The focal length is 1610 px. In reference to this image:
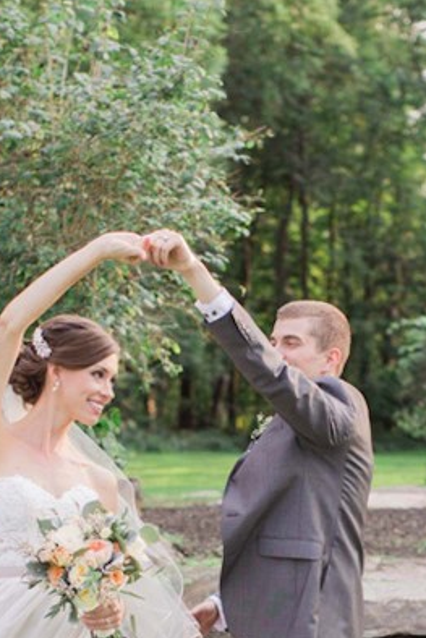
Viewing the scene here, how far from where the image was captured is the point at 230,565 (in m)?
4.17

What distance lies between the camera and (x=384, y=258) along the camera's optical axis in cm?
3114

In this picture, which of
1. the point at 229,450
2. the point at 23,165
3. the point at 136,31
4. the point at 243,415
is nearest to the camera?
the point at 23,165

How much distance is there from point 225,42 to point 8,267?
1973 centimetres

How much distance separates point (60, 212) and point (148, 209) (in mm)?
391

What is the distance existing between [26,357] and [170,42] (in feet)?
11.1

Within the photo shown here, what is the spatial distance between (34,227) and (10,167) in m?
0.28

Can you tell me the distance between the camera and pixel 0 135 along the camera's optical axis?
277 inches

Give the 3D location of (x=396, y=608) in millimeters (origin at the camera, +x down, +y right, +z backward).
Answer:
(1255, 797, -6899)

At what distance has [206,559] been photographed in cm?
810

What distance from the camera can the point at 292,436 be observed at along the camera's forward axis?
4140 millimetres

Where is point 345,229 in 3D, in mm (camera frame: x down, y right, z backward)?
(-1731, 2582, -31529)

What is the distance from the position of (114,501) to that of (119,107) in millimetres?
2913

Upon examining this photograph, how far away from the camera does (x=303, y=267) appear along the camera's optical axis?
3012 centimetres

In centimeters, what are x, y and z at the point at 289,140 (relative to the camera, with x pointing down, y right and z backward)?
(-319, 138, -2942)

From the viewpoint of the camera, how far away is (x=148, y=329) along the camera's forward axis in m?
7.62

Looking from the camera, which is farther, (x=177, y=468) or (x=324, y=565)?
(x=177, y=468)

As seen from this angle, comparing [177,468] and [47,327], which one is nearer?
[47,327]

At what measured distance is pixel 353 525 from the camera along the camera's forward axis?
4198 mm

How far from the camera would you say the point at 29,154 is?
23.7ft

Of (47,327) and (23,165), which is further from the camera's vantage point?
(23,165)

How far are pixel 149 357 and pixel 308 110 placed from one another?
21.1 m

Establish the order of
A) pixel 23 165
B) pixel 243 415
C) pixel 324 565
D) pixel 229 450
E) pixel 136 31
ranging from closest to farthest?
pixel 324 565 → pixel 23 165 → pixel 136 31 → pixel 229 450 → pixel 243 415
